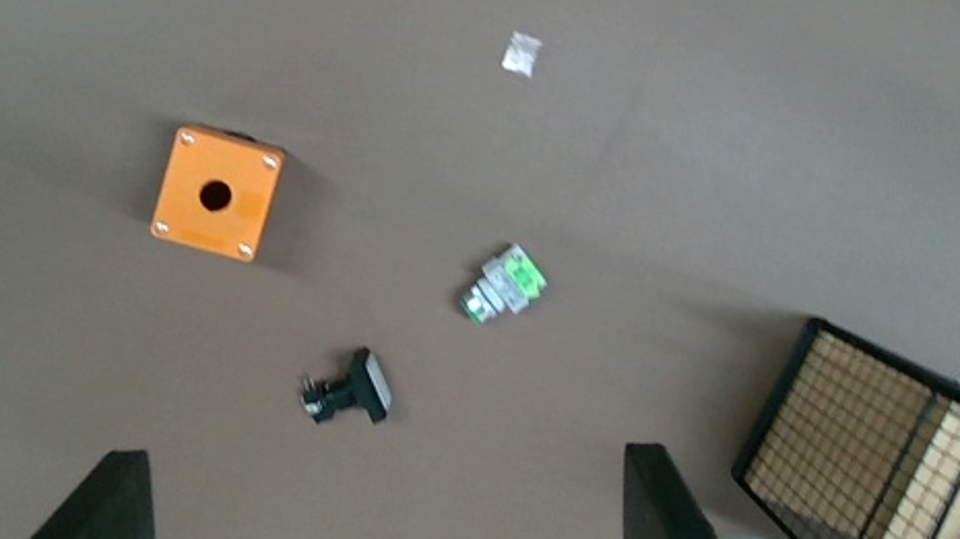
Gripper needs to face the orange box at (219, 195). What's the shift across and up/down, in metres? Answer in JSON. Use signs: + is right and up.

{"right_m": -0.143, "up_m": 0.005}

How much more forward travel do the fingers need to be level with the orange box at (219, 195), in metres? Answer in JSON.

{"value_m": 0.389}

